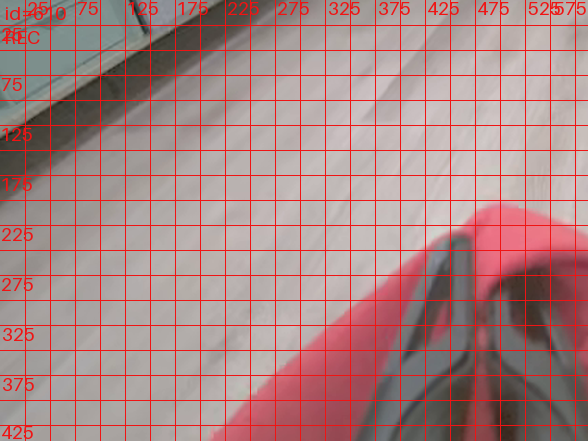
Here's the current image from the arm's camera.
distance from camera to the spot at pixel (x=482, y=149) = 1.3 m.
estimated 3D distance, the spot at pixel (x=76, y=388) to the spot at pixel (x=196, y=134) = 0.8 m.
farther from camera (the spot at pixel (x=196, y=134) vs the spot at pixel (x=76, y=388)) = The spot at pixel (x=196, y=134).
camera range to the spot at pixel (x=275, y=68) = 2.0 m.
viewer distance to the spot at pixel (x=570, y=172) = 1.1 m.
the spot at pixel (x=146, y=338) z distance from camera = 1.1 m.
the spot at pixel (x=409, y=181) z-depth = 1.3 m.
